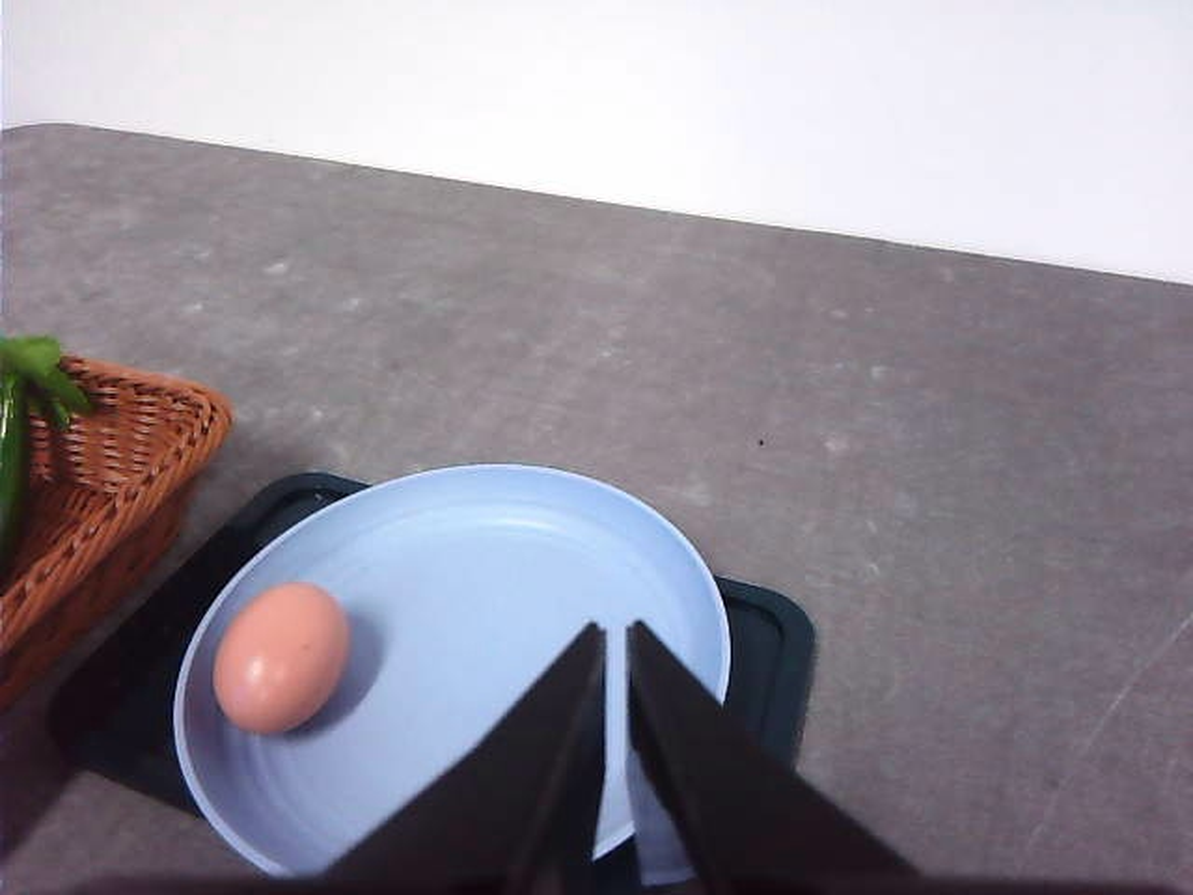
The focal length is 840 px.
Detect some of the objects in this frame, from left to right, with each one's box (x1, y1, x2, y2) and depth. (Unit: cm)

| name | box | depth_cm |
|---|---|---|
| brown wicker basket | [0, 358, 231, 709] | 40.3 |
| green vegetable | [0, 365, 30, 578] | 37.3 |
| green vegetable | [0, 336, 91, 414] | 37.9 |
| black tray | [48, 474, 815, 815] | 31.3 |
| light blue plate | [173, 466, 729, 874] | 36.3 |
| brown egg | [213, 582, 350, 735] | 28.9 |

